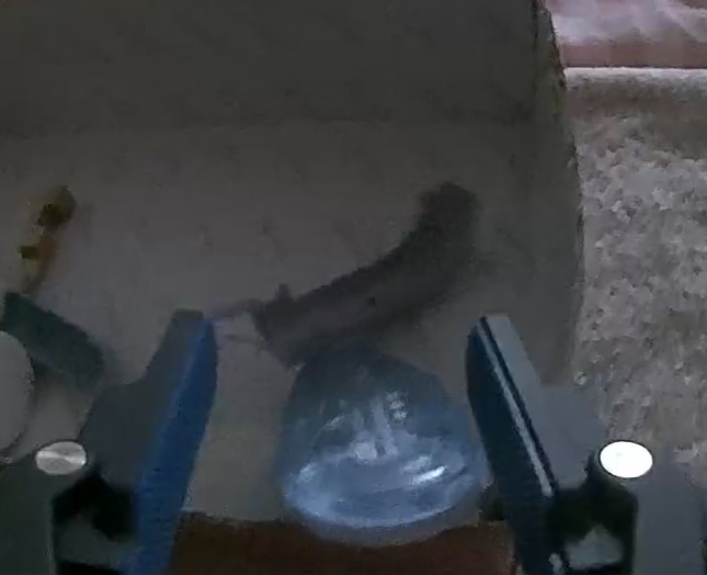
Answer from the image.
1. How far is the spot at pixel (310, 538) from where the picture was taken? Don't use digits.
Thirteen centimetres
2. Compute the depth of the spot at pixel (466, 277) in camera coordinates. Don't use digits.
Twenty-one centimetres
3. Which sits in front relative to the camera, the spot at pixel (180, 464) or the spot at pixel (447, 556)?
The spot at pixel (180, 464)
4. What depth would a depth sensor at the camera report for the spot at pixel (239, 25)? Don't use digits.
Twenty-two centimetres
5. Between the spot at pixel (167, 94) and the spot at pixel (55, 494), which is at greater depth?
The spot at pixel (167, 94)
